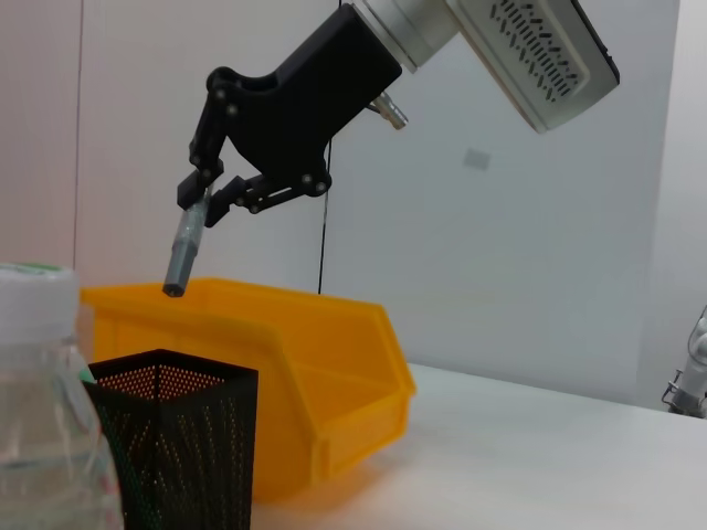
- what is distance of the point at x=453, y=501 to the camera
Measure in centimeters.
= 45.9
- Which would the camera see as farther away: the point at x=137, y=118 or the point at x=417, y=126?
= point at x=417, y=126
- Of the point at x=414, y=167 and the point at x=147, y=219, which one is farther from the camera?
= point at x=414, y=167
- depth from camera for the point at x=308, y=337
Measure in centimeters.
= 54.3
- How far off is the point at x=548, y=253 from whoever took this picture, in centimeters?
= 77.5
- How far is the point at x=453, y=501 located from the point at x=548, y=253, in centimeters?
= 39.4
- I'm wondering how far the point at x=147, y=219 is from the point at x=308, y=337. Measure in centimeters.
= 19.5
